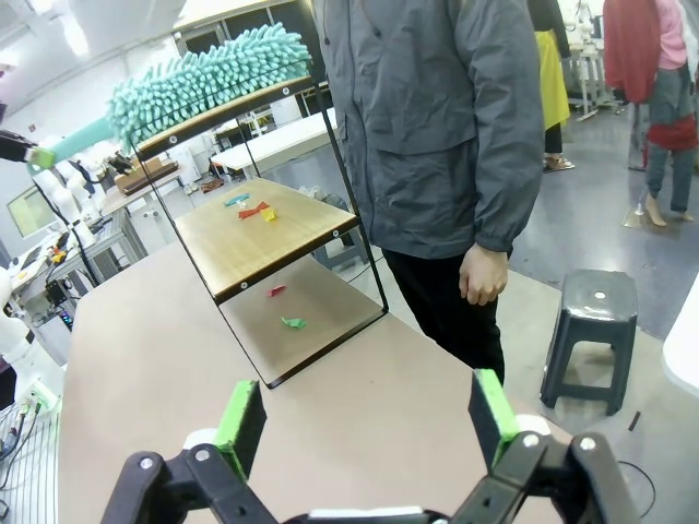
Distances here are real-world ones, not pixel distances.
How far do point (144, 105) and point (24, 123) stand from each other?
5.827 meters

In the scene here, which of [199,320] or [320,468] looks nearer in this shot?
[320,468]

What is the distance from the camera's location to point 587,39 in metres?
3.069

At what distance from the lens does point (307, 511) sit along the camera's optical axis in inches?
13.61

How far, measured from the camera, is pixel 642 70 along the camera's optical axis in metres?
1.305

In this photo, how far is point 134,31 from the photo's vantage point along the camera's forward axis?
4023 mm

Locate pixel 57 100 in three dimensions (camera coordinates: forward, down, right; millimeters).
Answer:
(4100, -2441, -4186)

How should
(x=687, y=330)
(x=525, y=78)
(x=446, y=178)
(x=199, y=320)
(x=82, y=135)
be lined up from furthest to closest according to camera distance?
(x=199, y=320), (x=446, y=178), (x=525, y=78), (x=82, y=135), (x=687, y=330)

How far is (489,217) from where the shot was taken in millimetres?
564

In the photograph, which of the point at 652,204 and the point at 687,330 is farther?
the point at 652,204

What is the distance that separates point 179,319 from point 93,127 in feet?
1.394

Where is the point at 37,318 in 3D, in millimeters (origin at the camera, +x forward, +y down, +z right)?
(2102, 322, -2174)

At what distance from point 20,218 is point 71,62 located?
9.103ft

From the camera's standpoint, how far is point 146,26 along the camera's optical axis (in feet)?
13.425

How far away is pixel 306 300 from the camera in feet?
2.178

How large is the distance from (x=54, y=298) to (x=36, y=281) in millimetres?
190

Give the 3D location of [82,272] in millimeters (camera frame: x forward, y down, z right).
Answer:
(2005, 3, -1630)

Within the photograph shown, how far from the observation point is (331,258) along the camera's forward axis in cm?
239.5

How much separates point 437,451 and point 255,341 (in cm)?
35.1

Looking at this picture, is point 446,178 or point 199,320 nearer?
point 446,178

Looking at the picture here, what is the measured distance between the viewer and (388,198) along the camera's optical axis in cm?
70.5

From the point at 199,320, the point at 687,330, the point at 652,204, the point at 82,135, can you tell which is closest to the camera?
the point at 687,330

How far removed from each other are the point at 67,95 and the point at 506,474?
6.342 m
